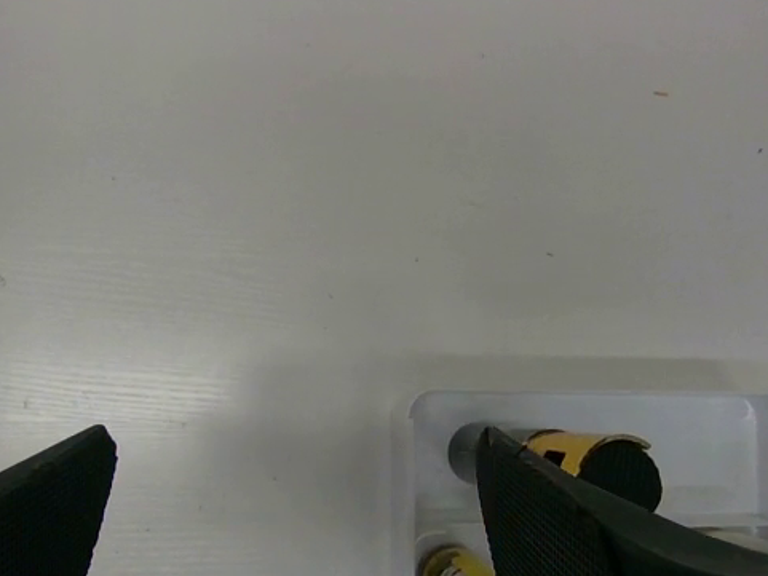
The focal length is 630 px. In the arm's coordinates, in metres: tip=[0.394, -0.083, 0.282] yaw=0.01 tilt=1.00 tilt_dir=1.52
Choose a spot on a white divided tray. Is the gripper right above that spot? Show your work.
White divided tray: pixel (725, 453)
Where the gripper would land: (267, 434)
Error right in the image: about 0.324 m
Error up in the image: about -0.011 m
Image right, in the arm's axes = (cos(yaw), sin(yaw)) = (cos(0.01), sin(0.01)) = (1.000, 0.010)
Image up, in the arm's axes = (-sin(yaw), cos(yaw)) = (-0.010, 1.000)
Move = error right * image right + error up * image up = 0.324 * (1.000, 0.010) + (-0.011) * (-0.010, 1.000) = (0.324, -0.008) m
New position = tip + move = (0.394, -0.083) + (0.324, -0.008) = (0.718, -0.091) m
Length of the move = sqrt(0.324^2 + (-0.008)^2) = 0.324 m
Lined up (within 0.02 m)? 0.324 >= 0.02, so no
